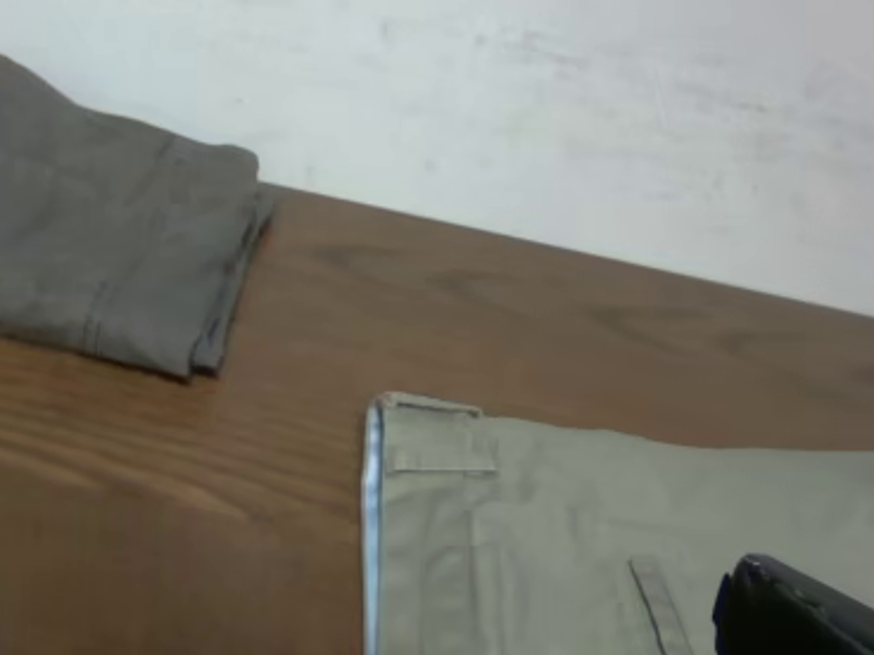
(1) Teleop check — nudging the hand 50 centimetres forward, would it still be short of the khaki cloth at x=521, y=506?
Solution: No.
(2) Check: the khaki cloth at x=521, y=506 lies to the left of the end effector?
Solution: No.
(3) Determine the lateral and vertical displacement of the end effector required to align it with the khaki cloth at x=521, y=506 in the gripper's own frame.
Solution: Right: 7.6 centimetres / down: 15.5 centimetres.
